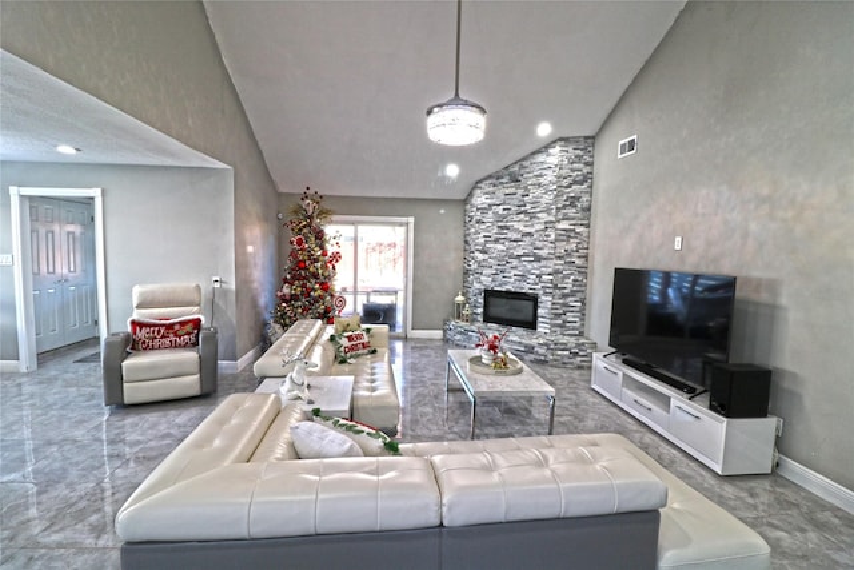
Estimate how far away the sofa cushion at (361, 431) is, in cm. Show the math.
Edges: (311, 417), (401, 453)
Real size ≈ 41.2 cm
Size in pixels = √((401 − 311)² + (453 − 417)²) = 97 px
Focal length ≈ 410 px
Distance from the camera = focal length × real size / size in pixels = 410 × 41.2 / 97 = 174.1 cm
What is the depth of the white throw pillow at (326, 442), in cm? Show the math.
Edges: (292, 443), (357, 443)
Real size ≈ 26.1 cm
Size in pixels = 357 − 292 = 65 px
Distance from the camera = focal length × real size / size in pixels = 410 × 26.1 / 65 = 164.6 cm
